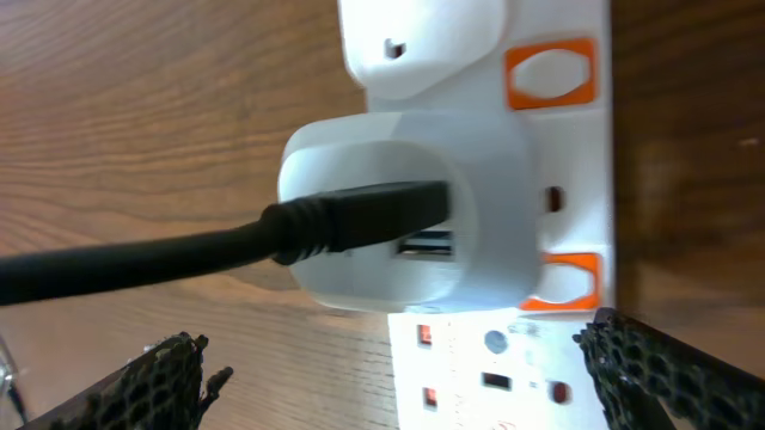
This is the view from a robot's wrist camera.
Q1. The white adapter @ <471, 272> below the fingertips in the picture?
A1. No.

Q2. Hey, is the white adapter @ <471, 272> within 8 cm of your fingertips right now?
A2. Yes.

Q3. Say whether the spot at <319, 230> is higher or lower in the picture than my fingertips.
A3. Higher.

